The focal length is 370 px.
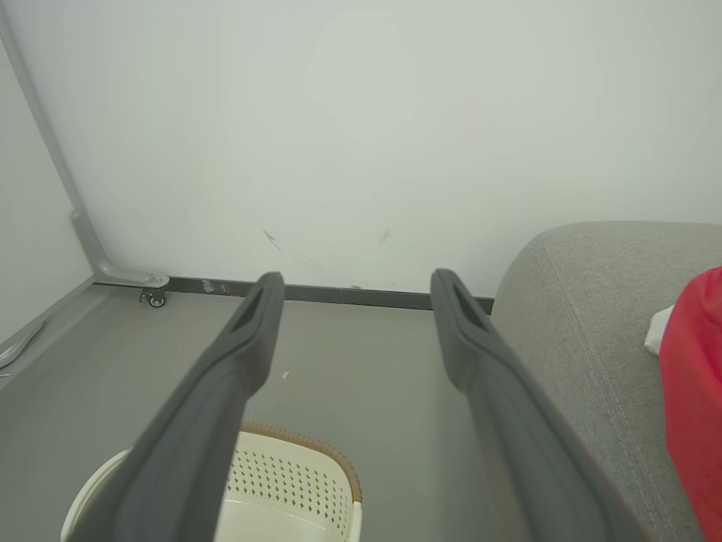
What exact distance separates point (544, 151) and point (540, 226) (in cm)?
13.9

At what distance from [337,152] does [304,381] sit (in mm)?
438

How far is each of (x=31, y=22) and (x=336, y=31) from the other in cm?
59.7

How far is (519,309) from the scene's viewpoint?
45.5 centimetres

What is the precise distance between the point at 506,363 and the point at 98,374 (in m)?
0.883

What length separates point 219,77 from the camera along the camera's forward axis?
2.139ft

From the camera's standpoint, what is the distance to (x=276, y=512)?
0.507 m

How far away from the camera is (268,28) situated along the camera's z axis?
599 mm

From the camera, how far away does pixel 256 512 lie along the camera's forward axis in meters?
0.506

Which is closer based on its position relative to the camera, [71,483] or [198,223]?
[71,483]

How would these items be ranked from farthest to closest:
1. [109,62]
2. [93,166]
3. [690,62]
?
[93,166] > [109,62] > [690,62]

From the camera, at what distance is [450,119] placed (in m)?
0.637

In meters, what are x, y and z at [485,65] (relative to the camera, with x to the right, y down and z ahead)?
(0.193, -0.320, 0.583)

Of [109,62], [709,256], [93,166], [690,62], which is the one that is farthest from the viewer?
[93,166]

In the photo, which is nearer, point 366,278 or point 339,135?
point 339,135

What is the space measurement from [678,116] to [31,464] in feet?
3.836

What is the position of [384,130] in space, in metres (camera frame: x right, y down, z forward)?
(0.042, -0.249, 0.662)

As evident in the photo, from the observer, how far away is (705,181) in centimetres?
62.6

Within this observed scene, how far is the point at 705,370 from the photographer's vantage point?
0.218m

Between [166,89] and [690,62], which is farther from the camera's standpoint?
[166,89]

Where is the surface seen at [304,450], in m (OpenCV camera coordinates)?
(-0.069, 0.219, 0.451)

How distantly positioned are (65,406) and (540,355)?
81.1 centimetres

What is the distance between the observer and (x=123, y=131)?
736 mm
